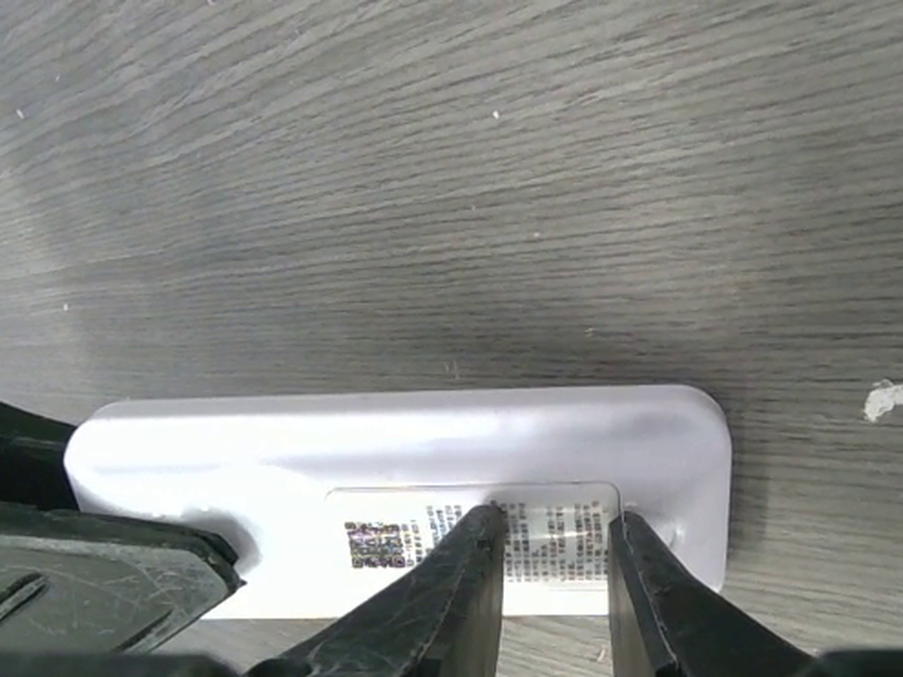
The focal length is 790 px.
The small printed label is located three centimetres from the end effector's fingertips.
